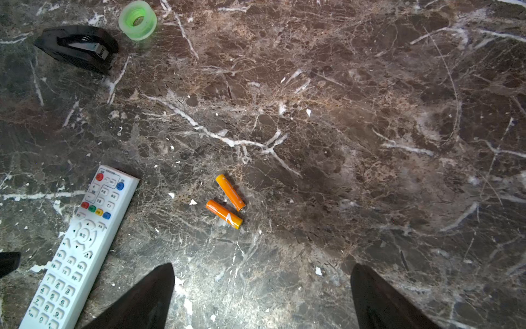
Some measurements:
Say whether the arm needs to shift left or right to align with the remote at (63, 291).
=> left
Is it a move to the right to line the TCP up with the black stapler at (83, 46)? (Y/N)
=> N
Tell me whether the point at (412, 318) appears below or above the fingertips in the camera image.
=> below
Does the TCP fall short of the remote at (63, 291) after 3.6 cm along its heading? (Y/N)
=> Y
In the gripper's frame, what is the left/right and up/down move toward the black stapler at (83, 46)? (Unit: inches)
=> 9.3 in left and 4.6 in up
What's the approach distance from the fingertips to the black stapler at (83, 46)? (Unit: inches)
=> 9.2 in
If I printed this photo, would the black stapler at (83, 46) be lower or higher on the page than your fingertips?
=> higher
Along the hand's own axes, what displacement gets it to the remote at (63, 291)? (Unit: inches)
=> 8.1 in left, 4.1 in down and 2.3 in forward
